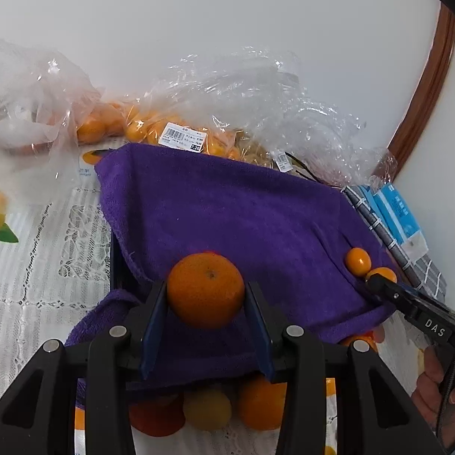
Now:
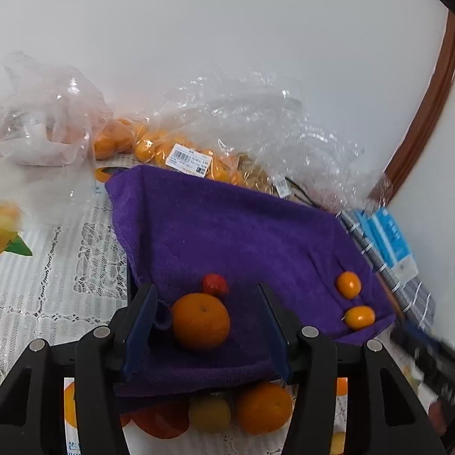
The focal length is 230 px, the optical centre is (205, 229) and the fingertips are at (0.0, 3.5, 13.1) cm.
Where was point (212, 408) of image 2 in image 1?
[209, 402]
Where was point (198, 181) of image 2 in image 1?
[192, 156]
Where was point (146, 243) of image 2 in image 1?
[136, 222]
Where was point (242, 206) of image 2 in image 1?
[240, 182]
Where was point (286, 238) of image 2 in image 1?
[289, 213]
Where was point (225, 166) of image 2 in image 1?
[221, 142]
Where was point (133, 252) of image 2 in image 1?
[121, 228]
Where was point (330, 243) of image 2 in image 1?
[336, 219]
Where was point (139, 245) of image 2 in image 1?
[127, 221]
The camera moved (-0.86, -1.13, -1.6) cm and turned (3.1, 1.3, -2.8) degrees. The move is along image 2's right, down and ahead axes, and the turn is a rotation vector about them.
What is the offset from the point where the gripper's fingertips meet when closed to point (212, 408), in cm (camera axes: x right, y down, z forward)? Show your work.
Same point in image 1: (209, 402)
Lens distortion: too large to triangulate
Estimated depth ~ 10.5 cm
Right of the camera ~ 0.4 cm
Down from the camera ~ 10.6 cm
Offset = (right, down, depth) - fingertips = (0.4, 10.6, 10.5) - (0.0, 3.5, 13.1) = (0.4, 7.1, -2.6) cm
Between the fingers? no
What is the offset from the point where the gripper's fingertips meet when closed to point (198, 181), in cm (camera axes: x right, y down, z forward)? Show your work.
Same point in image 1: (192, 156)
Lens distortion: too large to triangulate
Estimated depth ~ 25.6 cm
Right of the camera = (x - centre x) * depth / focal length = (198 - 205) * 25.6 / 230 = -0.8 cm
Down from the camera = (y - centre y) * depth / focal length = (181 - 229) * 25.6 / 230 = -5.3 cm
Offset = (right, down, depth) - fingertips = (-0.8, -5.3, 25.6) - (0.0, 3.5, 13.1) = (-0.8, -8.8, 12.5) cm
Between the fingers? no
